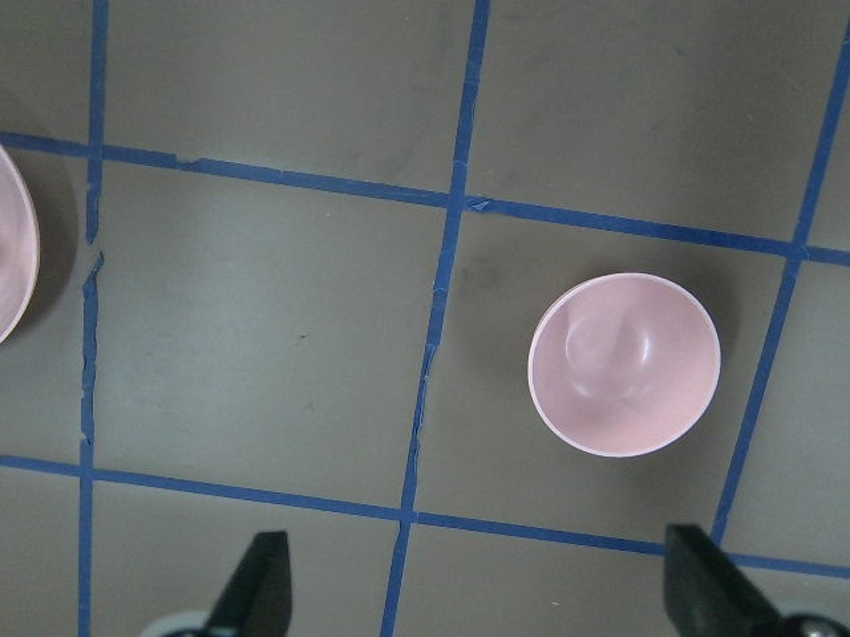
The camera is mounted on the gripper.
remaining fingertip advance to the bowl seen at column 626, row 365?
About 0.28 metres.
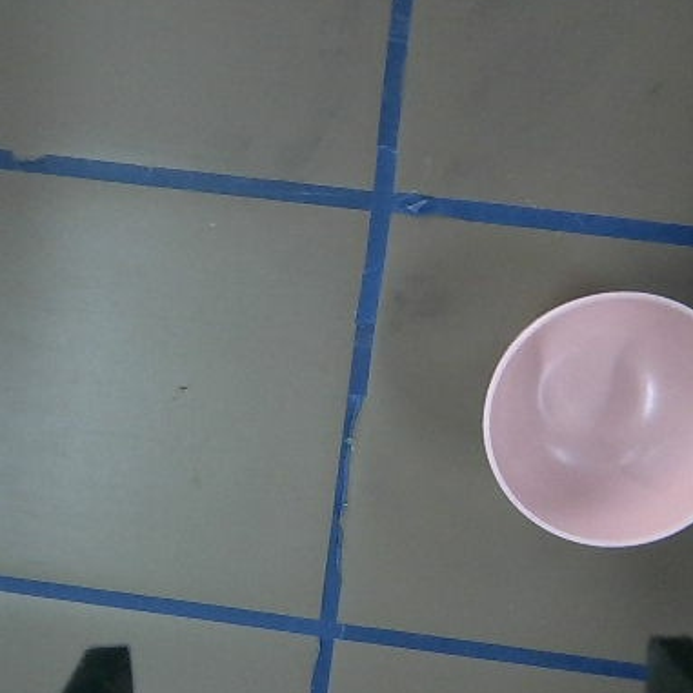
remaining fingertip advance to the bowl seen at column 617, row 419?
About 0.28 metres.
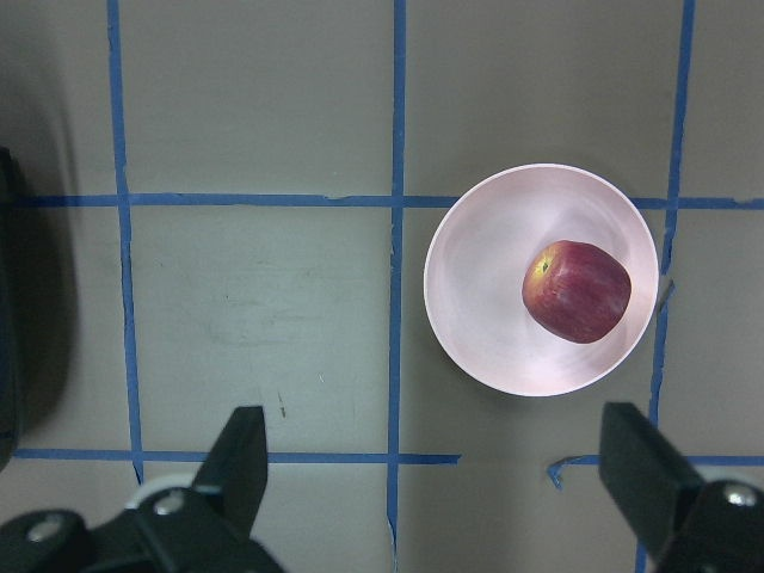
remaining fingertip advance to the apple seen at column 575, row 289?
About 0.26 metres.
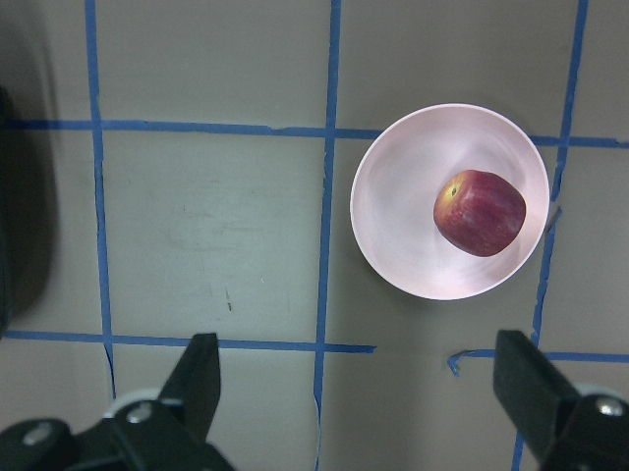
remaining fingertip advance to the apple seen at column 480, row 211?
About 0.25 metres.
